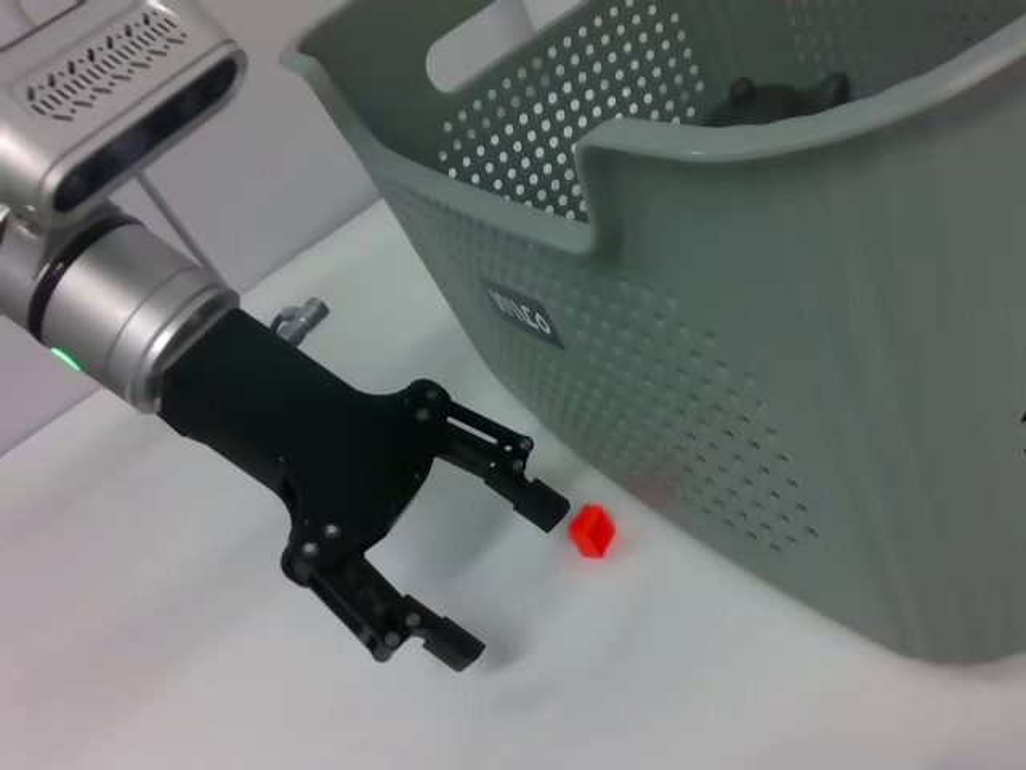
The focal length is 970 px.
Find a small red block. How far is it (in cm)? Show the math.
Location: (593, 528)
Edge pixels: (576, 514), (609, 547)
Apparent size = sqrt((609 - 576)**2 + (547 - 514)**2) = 47 px
Real size ~ 1.9 cm
Distance from the camera = focal length * real size / apparent size = 970 * 1.9 / 47 = 39.2 cm
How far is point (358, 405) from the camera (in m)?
0.342
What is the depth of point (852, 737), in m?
0.295
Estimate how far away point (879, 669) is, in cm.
30.7
